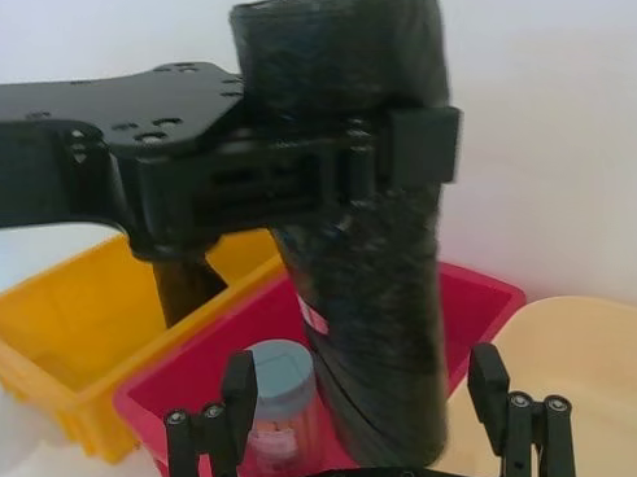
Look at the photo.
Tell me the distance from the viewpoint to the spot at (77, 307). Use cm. 48
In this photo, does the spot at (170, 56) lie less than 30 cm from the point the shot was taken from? No
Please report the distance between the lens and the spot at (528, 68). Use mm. 323
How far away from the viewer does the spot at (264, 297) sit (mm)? 393
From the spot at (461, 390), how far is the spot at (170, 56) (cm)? 41
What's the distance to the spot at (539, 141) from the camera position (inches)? 13
